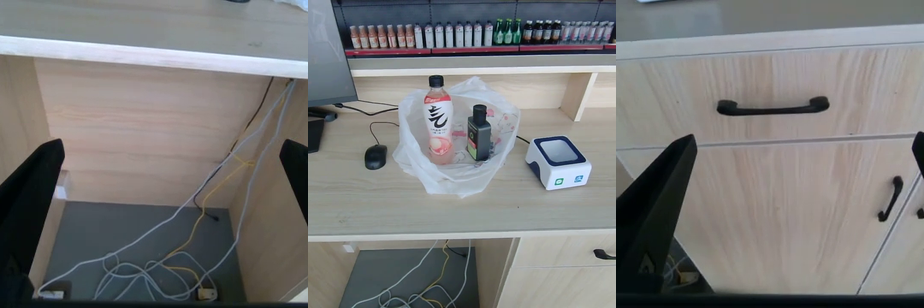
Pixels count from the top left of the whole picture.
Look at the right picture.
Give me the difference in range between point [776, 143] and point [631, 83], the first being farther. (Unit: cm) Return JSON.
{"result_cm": 8.1}
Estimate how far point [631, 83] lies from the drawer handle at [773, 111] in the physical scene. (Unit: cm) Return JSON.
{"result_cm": 15.2}
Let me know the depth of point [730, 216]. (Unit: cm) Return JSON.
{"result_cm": 53.5}
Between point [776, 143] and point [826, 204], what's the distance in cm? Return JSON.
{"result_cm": 19.5}
